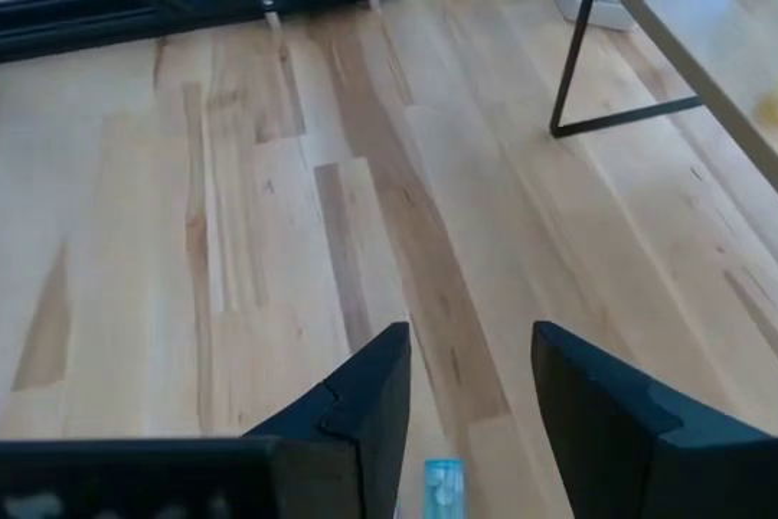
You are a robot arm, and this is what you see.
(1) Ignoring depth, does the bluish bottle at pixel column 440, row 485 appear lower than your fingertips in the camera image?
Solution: yes
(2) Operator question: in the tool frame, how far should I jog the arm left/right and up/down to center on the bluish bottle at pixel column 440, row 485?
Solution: left by 0.008 m / down by 0.148 m
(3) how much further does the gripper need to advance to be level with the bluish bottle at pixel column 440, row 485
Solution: 0.098 m
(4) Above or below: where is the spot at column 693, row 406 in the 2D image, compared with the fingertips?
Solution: below
